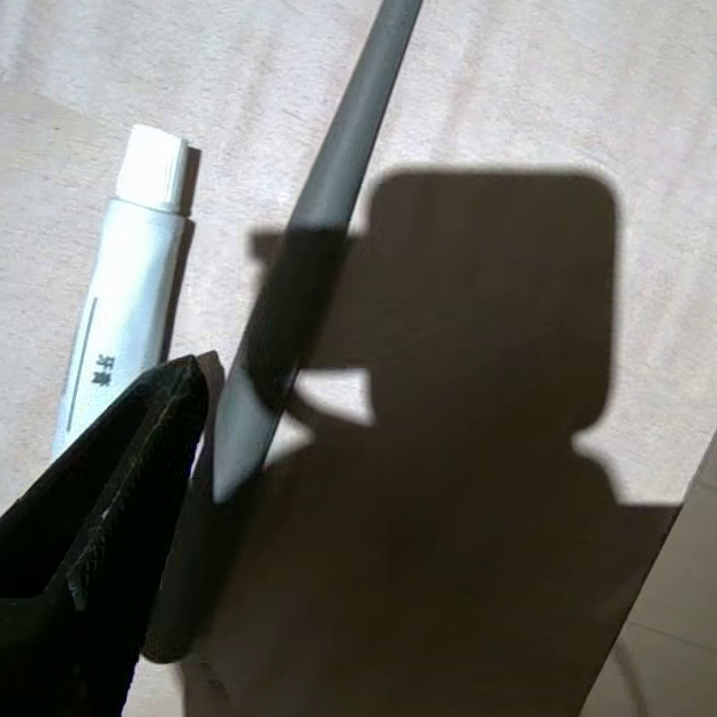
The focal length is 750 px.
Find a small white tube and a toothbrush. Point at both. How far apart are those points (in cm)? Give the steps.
Small white tube: pixel (127, 289), depth ≈ 12.3 cm
Toothbrush: pixel (329, 196), depth ≈ 13.3 cm
Difference in the image plane ≈ 3.7 cm
Depth difference = 13.3 − 12.3 = 1.0 cm
Total distance = √(difference in the image plane² + depth difference²) = √(3.7² + 1.0²) = 3.8 cm
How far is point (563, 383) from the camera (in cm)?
14.0
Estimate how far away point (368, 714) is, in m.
0.149
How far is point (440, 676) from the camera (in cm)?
14.8
